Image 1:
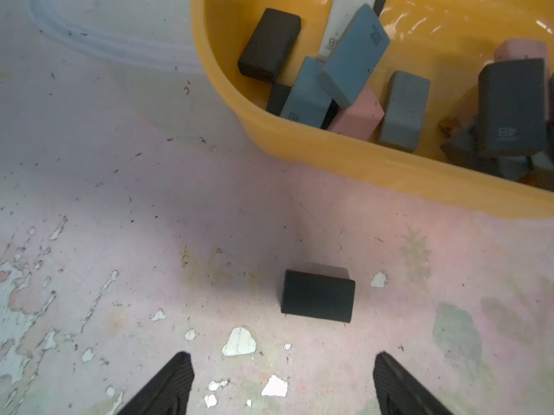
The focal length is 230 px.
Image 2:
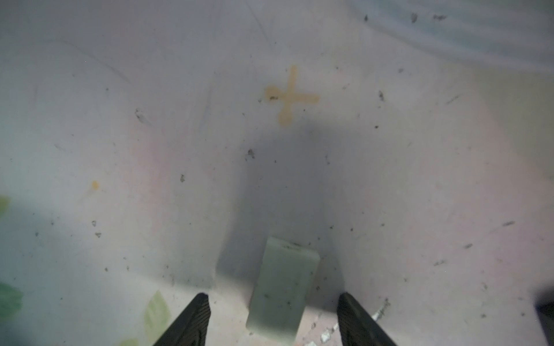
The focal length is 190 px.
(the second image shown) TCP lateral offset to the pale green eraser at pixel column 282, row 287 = 0.4 cm right
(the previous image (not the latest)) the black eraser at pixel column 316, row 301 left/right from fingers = 1.9 cm right
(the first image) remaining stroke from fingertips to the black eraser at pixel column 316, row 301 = 4.5 cm
